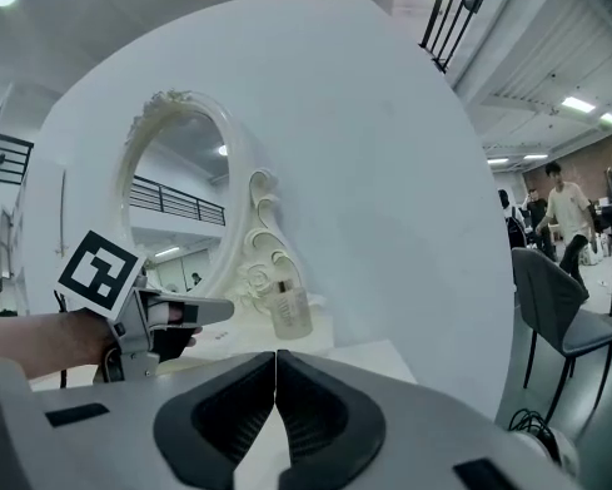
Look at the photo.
Point to the bottle.
Answer:
(287,306)
